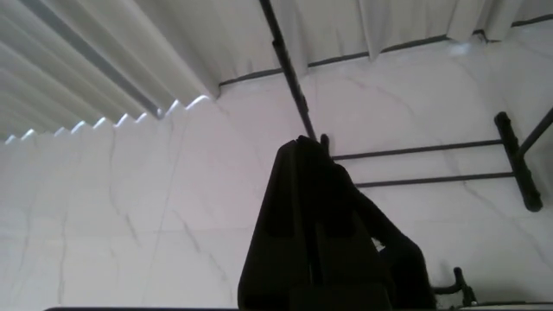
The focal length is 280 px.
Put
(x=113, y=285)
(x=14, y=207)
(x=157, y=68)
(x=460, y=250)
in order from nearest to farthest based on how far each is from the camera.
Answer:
(x=460, y=250) < (x=113, y=285) < (x=157, y=68) < (x=14, y=207)

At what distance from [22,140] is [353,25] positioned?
253.2cm

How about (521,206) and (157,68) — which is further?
(157,68)

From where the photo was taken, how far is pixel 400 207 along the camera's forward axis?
111.9 cm

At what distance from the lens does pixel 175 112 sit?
1.781m

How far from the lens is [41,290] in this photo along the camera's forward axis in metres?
1.426

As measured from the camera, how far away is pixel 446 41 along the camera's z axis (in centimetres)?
142.9

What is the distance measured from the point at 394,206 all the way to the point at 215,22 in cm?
122.7

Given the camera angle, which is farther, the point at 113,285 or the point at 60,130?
the point at 60,130

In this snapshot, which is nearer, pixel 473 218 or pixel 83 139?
pixel 473 218

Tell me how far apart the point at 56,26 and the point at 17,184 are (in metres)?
1.240

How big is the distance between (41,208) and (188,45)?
137.6 cm

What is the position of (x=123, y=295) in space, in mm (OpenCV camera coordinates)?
(-693, 630, 1280)

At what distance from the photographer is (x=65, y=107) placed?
1864 millimetres

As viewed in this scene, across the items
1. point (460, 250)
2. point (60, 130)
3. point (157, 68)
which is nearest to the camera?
point (460, 250)

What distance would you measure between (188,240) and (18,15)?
1.299 metres

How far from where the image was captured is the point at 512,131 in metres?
1.097

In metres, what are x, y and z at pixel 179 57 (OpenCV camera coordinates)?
(-0.494, -0.518, 1.452)

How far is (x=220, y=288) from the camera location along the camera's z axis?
3.813ft

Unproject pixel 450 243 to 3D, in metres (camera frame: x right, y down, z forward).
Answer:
(0.635, 0.310, 1.009)

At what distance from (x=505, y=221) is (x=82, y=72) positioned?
83.19 inches

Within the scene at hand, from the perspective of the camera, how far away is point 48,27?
4.294ft

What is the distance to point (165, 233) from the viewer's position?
1.388 m
